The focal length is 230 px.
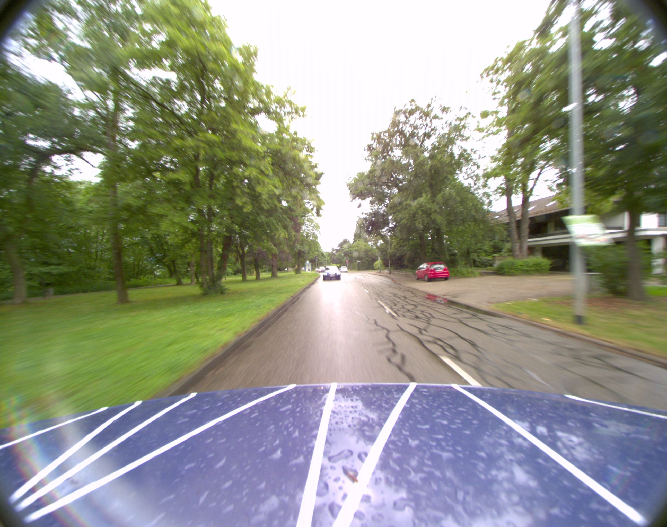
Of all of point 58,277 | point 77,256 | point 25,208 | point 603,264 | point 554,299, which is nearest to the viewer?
point 603,264

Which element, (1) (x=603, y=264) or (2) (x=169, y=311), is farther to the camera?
(2) (x=169, y=311)

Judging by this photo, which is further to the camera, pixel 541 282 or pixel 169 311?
pixel 541 282

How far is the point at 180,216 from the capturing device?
8.78m

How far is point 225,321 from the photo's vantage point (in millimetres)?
6408

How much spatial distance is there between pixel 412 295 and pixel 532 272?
487 inches

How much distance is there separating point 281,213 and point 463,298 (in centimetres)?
967

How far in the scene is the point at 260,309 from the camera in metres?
7.87

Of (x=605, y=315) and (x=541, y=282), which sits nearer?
(x=605, y=315)

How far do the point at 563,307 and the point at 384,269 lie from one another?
35.4 m

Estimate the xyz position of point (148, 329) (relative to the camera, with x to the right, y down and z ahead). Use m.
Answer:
(-4.94, 1.67, 6.22)

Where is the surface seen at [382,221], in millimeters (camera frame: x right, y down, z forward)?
(5795, -5370, 28332)

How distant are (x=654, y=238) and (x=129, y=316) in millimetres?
28197

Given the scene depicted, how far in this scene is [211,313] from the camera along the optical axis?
25.4ft

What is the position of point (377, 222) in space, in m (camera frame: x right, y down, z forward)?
(5.16, -5.28, 28.19)

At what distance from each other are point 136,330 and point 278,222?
7038mm

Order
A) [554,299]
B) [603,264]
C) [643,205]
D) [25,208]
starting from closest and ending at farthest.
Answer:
[643,205]
[603,264]
[554,299]
[25,208]

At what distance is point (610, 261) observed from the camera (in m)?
7.86

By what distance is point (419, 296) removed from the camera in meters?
11.9

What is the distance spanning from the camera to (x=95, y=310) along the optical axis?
11.7 metres

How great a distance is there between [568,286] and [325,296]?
40.9 feet

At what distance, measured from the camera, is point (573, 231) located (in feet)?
17.7

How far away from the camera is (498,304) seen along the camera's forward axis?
30.3 ft
